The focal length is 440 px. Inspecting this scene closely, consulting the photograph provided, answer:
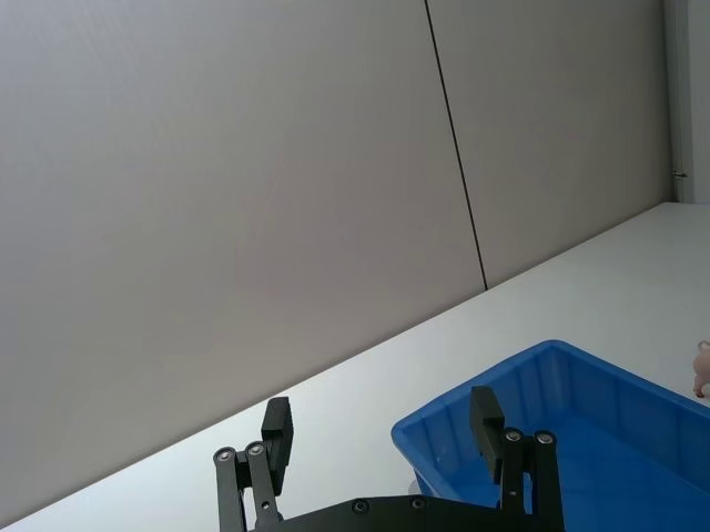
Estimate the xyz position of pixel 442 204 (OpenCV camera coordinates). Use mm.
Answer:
(121, -78, 621)

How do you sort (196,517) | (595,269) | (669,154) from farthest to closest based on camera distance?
(669,154), (595,269), (196,517)

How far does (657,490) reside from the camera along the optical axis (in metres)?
0.30

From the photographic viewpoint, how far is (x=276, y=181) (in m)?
0.53

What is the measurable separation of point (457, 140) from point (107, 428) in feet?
1.87

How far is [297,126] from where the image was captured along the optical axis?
523mm

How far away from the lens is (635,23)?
68.7 centimetres

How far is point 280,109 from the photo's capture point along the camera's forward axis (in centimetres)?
51.2

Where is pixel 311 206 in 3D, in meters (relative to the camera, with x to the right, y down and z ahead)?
(-0.057, -0.066, 0.547)

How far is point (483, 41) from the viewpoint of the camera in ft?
1.96

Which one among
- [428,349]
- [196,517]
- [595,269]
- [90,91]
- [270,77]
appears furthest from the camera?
[595,269]

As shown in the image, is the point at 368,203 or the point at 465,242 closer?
the point at 368,203

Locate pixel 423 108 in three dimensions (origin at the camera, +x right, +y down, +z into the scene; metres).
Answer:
(0.088, -0.202, 0.582)

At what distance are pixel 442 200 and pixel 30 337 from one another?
517 mm

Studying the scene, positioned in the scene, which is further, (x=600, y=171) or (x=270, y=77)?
(x=600, y=171)

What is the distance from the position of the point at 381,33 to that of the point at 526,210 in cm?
34.1

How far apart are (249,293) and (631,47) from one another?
2.319ft

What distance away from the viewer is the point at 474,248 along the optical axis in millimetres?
658

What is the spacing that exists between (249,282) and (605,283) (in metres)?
0.47

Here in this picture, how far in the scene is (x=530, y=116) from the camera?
65.0 cm

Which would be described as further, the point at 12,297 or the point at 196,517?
the point at 12,297

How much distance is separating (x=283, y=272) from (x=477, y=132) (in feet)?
1.11

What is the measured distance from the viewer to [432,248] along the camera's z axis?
628 millimetres
